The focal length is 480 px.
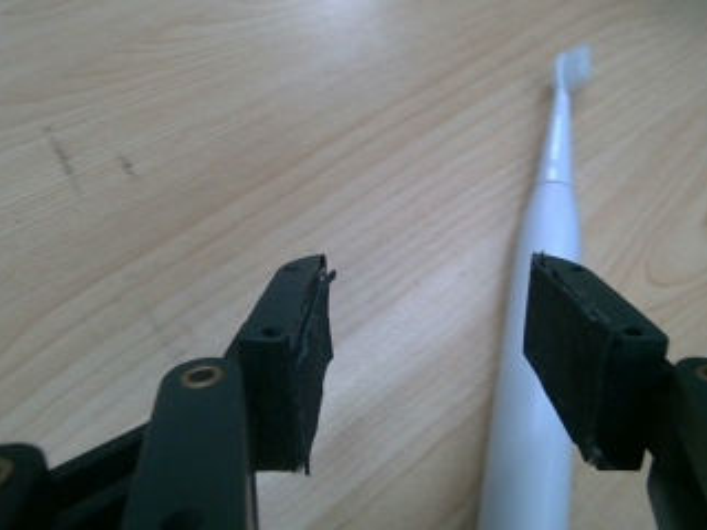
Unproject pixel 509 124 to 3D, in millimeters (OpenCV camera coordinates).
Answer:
(72, -65, 218)

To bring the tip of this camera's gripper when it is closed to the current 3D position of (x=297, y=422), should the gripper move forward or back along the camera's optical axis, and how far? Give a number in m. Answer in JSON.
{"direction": "back", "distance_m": 0.038}

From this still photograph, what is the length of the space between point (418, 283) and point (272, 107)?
10.7 centimetres

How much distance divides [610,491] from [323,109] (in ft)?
0.619

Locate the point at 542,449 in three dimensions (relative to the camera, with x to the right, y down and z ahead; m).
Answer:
(0.057, 0.056, 0.141)

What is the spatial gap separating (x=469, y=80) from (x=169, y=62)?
0.144 metres

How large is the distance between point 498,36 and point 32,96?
22.5 centimetres

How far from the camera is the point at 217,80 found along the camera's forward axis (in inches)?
8.97

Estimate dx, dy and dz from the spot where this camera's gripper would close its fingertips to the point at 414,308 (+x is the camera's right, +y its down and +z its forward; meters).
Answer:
(0.007, 0.009, 0.066)

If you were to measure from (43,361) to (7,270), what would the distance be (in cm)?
4.1

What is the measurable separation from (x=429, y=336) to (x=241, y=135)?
4.73 inches

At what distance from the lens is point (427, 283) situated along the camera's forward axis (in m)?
0.184

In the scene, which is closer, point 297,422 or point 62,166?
point 297,422

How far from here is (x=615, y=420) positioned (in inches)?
2.77

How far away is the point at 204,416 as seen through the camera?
6.1 centimetres

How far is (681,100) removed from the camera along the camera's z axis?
227 millimetres

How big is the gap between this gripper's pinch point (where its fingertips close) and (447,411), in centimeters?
6.8

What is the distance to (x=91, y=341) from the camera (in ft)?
0.570

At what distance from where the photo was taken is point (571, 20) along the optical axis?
0.250 meters

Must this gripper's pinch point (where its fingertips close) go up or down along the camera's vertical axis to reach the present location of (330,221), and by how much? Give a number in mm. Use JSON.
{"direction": "up", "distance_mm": 25}

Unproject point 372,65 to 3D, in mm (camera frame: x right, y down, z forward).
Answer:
(9, -98, 233)

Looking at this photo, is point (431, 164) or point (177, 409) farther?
point (431, 164)

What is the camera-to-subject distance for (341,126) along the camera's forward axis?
0.711 ft

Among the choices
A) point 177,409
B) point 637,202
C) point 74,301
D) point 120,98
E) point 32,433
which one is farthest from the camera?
point 120,98

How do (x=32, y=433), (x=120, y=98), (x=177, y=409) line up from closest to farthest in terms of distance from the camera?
1. (x=177, y=409)
2. (x=32, y=433)
3. (x=120, y=98)

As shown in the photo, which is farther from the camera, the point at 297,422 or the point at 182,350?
the point at 182,350

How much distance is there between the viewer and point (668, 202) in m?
0.200
